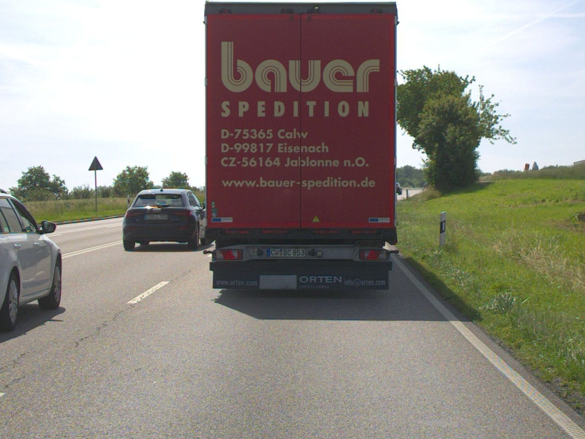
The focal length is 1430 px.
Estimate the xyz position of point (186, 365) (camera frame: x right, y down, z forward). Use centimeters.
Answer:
(-89, 122, 1208)

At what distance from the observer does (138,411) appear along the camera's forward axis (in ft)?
32.4

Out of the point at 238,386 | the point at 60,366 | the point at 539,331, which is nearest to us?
the point at 238,386

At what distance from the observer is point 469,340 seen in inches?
560

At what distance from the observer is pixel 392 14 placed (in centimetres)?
1851

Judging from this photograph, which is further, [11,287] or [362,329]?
[362,329]

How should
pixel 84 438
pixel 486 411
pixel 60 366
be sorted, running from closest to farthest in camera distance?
pixel 84 438 < pixel 486 411 < pixel 60 366

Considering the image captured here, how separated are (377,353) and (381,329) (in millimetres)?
2176

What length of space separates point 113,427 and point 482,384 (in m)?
3.25

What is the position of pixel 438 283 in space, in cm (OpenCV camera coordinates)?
(226, 99, 2216)

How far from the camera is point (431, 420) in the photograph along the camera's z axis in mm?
9262

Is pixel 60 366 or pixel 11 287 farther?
pixel 11 287

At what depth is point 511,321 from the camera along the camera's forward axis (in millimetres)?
15192

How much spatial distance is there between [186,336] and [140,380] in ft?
10.3

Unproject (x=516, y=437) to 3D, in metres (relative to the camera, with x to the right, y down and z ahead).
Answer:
(1.37, 1.32, 8.77)

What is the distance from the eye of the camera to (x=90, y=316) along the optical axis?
53.6 feet

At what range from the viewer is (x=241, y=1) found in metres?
18.6

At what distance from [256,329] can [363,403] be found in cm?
511

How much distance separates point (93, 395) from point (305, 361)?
95.4 inches

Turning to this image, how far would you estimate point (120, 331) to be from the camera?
14.8m

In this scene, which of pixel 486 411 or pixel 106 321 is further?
pixel 106 321

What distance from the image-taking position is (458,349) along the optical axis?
13.3 meters

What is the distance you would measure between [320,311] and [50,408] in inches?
306
